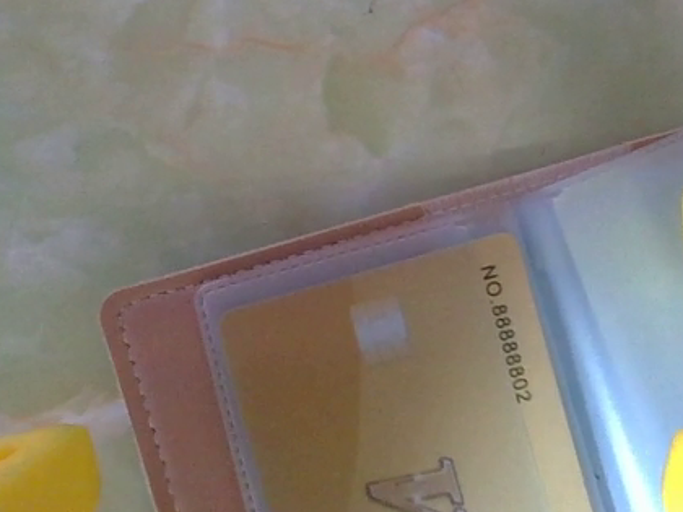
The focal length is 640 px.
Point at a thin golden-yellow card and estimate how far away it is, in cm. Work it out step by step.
Position in the image: (413, 477)
Endpoints: (258, 502), (564, 418)
Size in pixels = √((564 − 258)² + (502 − 418)²) = 317 px
True size ≈ 5.5 cm
Distance from the camera = focal length × true size ÷ size in pixels = 640 × 5.5 ÷ 317 = 11.1 cm
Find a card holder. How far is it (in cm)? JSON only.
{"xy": [161, 325], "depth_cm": 11.4}
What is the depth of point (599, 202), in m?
0.12
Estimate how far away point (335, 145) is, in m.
0.12
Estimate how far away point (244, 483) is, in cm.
10.8
